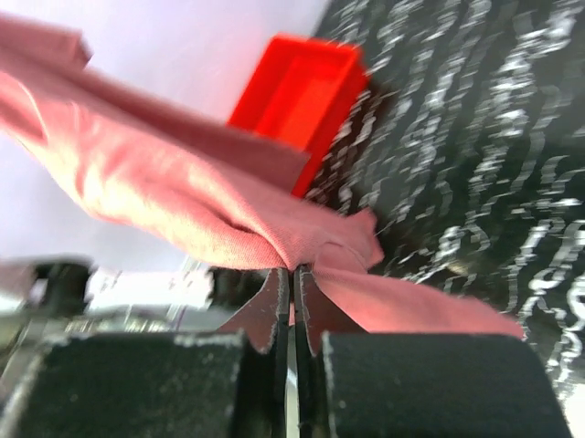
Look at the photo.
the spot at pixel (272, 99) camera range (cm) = 89.2
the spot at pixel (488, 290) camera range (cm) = 48.6
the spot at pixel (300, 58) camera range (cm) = 85.1
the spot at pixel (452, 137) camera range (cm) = 57.4
